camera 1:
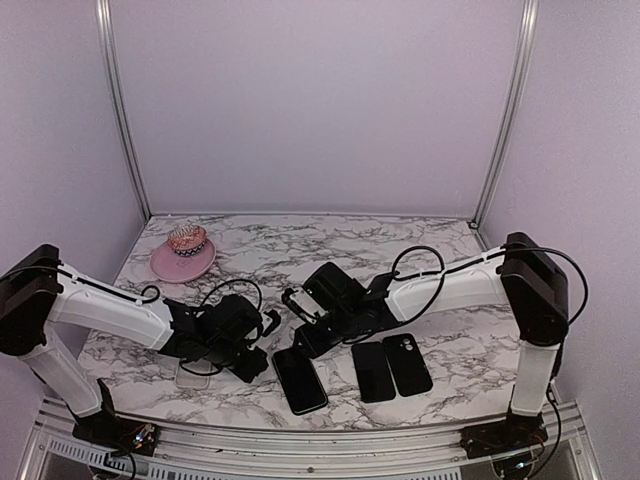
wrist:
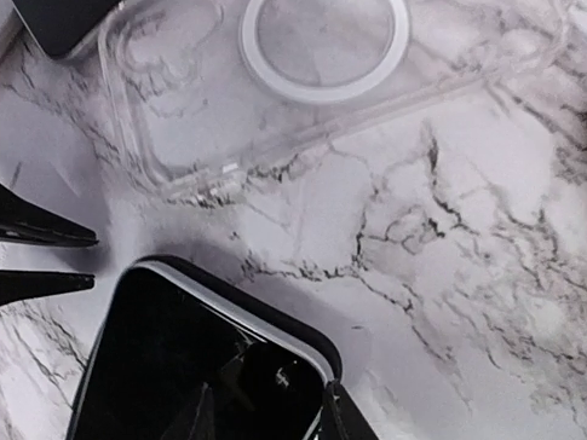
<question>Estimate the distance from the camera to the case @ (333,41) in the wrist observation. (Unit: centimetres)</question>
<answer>12.4cm</answer>
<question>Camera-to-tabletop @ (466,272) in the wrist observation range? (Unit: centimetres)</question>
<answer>11.5cm</answer>
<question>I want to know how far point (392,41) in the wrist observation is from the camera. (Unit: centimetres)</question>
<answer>12.0cm</answer>
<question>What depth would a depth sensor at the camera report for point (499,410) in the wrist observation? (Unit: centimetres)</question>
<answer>11.0cm</answer>
